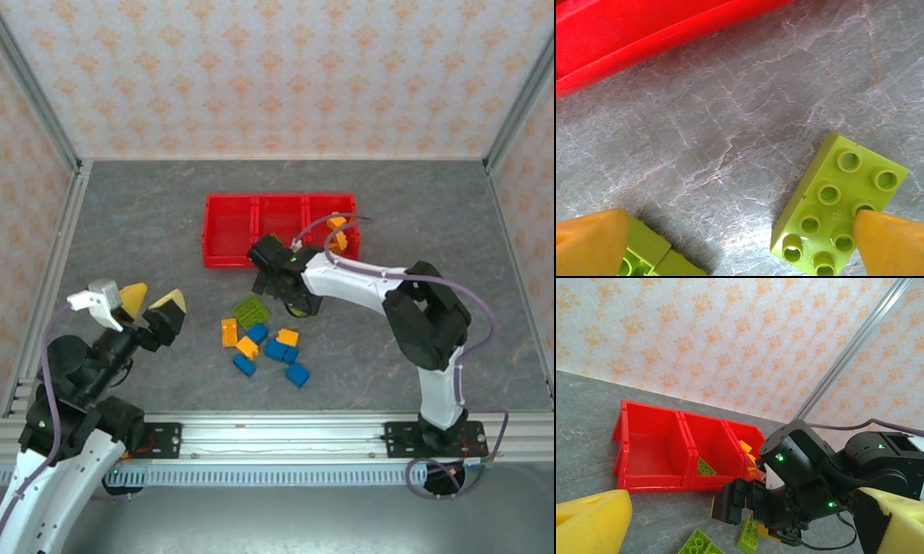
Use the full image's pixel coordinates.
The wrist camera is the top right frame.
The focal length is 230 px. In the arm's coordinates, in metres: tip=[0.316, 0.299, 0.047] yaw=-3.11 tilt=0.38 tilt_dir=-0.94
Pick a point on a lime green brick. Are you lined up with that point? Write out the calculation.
Lime green brick: pixel (832, 201)
Going straight down, the gripper lands at: (755, 192)
Gap right in the image ≈ 0.037 m
Gap up in the image ≈ 0.006 m (measured parallel to the ground, though from here the point appears below the landing spot)
Image right, in the arm's axes = (cos(yaw), sin(yaw)) = (cos(-3.11), sin(-3.11)) = (-1.000, -0.032)
Image up, in the arm's axes = (-sin(yaw), cos(yaw)) = (0.032, -1.000)
Move = gap right × image right + gap up × image up = 0.037 × (-1.000, -0.032) + 0.006 × (0.032, -1.000) = (-0.037, -0.007) m
New position = tip + move = (0.316, 0.299) + (-0.037, -0.007) = (0.279, 0.292) m
Length of the move = √((-0.037)² + (-0.007)²) = 0.038 m
Lined up (within 0.02 m)? 0.038 ≥ 0.02, so no
